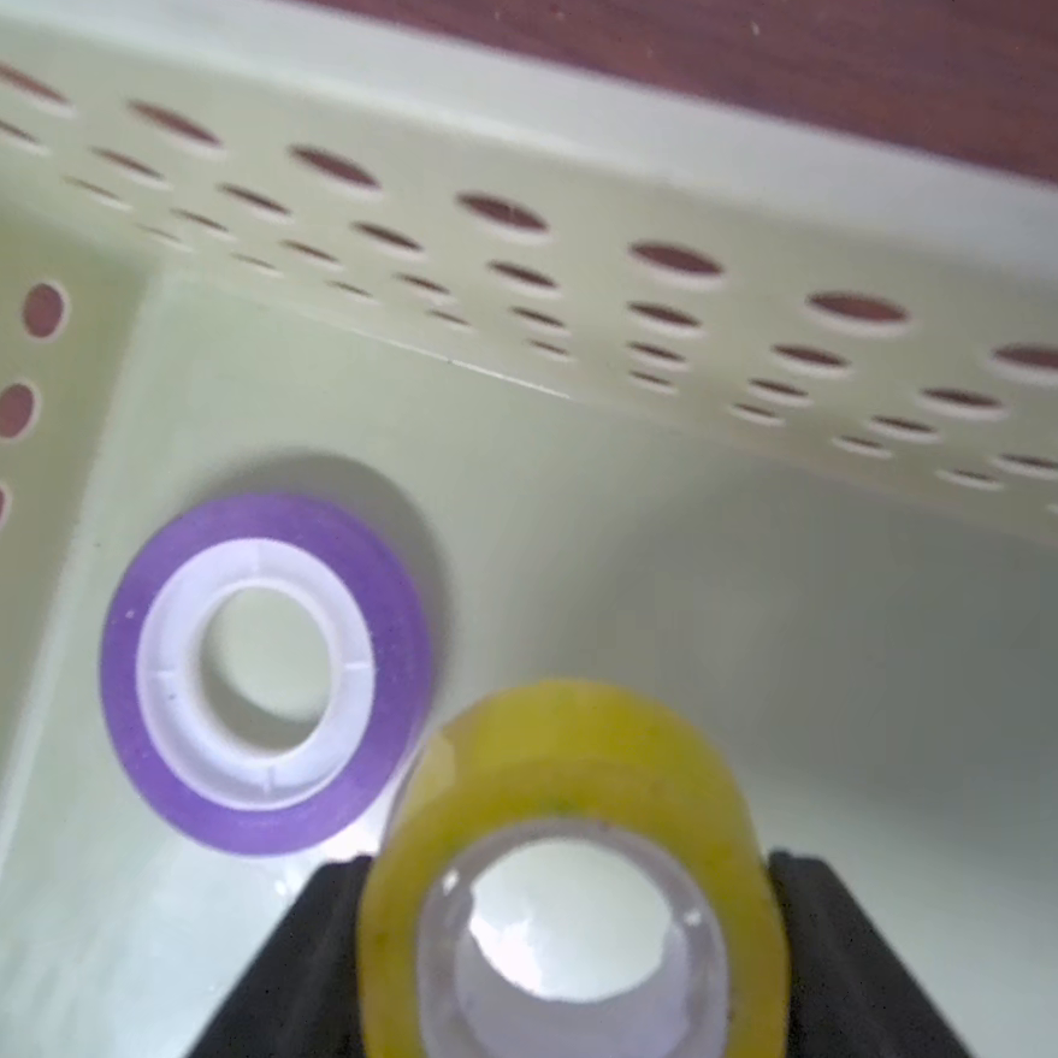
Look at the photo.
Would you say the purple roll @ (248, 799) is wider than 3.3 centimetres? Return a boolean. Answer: true
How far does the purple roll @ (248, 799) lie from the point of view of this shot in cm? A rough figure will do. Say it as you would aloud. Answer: thirteen centimetres
